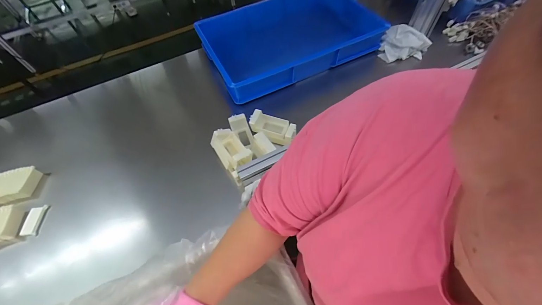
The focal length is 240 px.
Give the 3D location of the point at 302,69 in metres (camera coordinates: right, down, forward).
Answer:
(0.107, -0.277, 0.807)

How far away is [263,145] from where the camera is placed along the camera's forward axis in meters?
0.68

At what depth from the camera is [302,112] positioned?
920 millimetres

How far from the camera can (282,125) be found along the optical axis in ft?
2.34

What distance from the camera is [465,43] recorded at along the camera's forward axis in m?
0.89

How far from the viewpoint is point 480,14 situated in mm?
870

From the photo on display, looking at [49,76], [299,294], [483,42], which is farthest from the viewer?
[49,76]

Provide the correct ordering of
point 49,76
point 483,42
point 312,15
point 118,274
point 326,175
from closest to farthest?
1. point 326,175
2. point 483,42
3. point 312,15
4. point 118,274
5. point 49,76

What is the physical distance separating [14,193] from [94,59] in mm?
2071

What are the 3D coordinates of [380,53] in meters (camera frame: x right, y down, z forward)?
(0.410, -0.371, 0.901)

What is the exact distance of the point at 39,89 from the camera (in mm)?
2043

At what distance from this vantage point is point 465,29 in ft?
2.88

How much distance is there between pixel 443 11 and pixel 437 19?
0.06 m

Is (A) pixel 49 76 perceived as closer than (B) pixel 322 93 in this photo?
No

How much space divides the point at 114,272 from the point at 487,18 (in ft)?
8.17

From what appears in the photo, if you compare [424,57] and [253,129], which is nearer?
[253,129]

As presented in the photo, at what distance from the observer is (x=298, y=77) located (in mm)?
836

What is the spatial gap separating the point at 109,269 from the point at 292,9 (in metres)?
2.03

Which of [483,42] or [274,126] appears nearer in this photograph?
[274,126]

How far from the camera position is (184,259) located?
1.336ft

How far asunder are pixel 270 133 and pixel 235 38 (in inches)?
29.20

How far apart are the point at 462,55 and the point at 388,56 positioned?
0.976 feet

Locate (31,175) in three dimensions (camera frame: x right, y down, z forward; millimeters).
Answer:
(-677, 66, 680)
